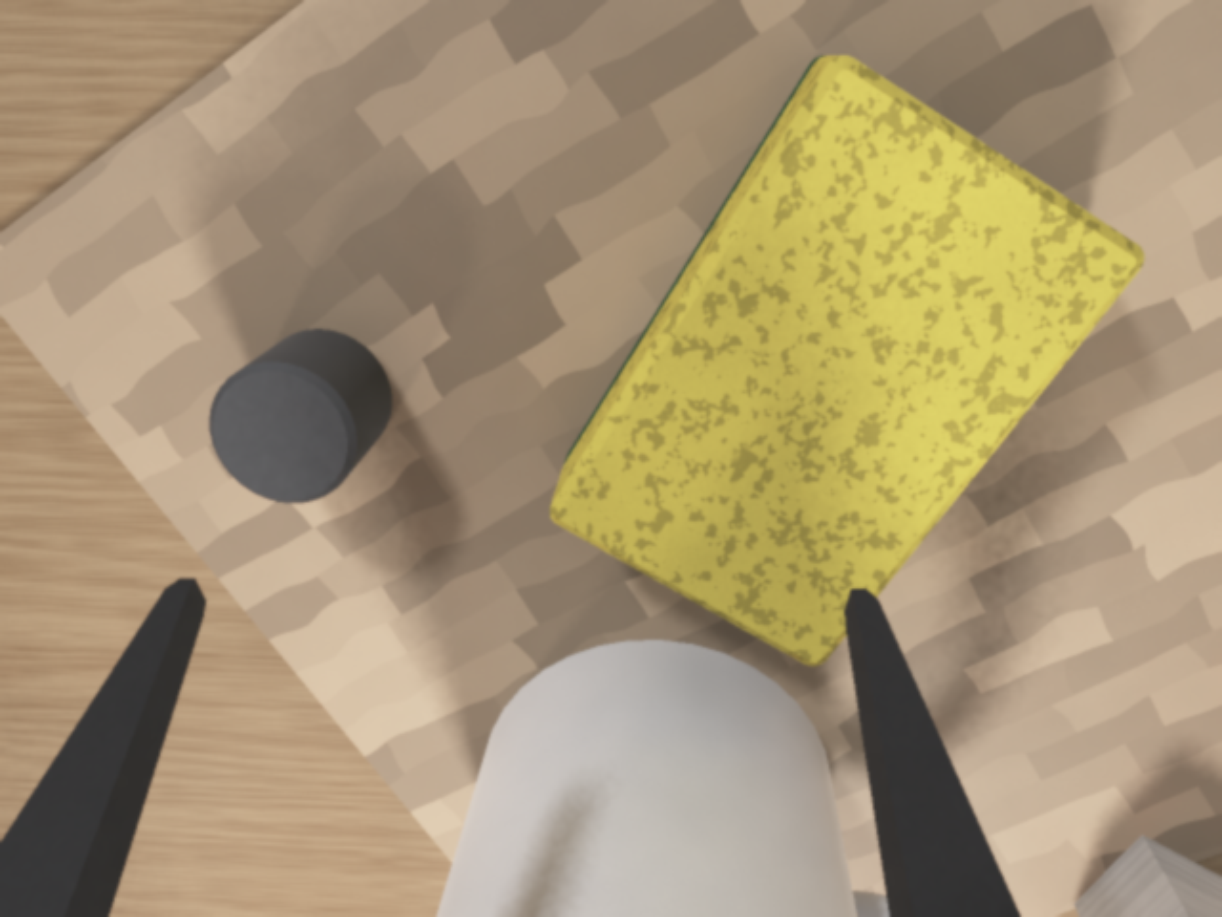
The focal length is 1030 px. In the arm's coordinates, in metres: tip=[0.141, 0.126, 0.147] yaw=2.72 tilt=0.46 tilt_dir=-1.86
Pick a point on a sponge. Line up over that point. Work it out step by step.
Sponge: pixel (835, 360)
Going straight down, the gripper lands at: (603, 342)
Gap right in the picture ≈ 0.042 m
Gap up in the picture ≈ 0.006 m
Picture right, in the arm's axes = (cos(yaw), sin(yaw)) = (cos(2.72), sin(2.72)) = (-0.912, 0.409)
Picture up, in the arm's axes = (-sin(yaw), cos(yaw)) = (-0.409, -0.912)
Move = gap right × picture right + gap up × picture up = 0.042 × (-0.912, 0.409) + 0.006 × (-0.409, -0.912) = (-0.041, 0.012) m
New position = tip + move = (0.141, 0.126) + (-0.041, 0.012) = (0.100, 0.138) m
Distance to move = √((-0.041)² + 0.012²) = 0.043 m
Lined up to begin with (within 0.02 m)? 0.043 ≥ 0.02, so no
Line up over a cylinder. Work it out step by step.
Cylinder: pixel (300, 415)
Going straight down, the gripper lands at: (603, 342)
Gap right in the picture ≈ -0.053 m
Gap up in the picture ≈ -0.009 m
Picture right, in the arm's axes = (cos(yaw), sin(yaw)) = (cos(2.72), sin(2.72)) = (-0.912, 0.409)
Picture up, in the arm's axes = (-sin(yaw), cos(yaw)) = (-0.409, -0.912)
Move = gap right × picture right + gap up × picture up = -0.053 × (-0.912, 0.409) + (-0.009) × (-0.409, -0.912) = (0.052, -0.013) m
New position = tip + move = (0.141, 0.126) + (0.052, -0.013) = (0.193, 0.113) m
Distance to move = √(0.052² + (-0.013)²) = 0.054 m
Lined up to begin with (within 0.02 m)? 0.054 ≥ 0.02, so no
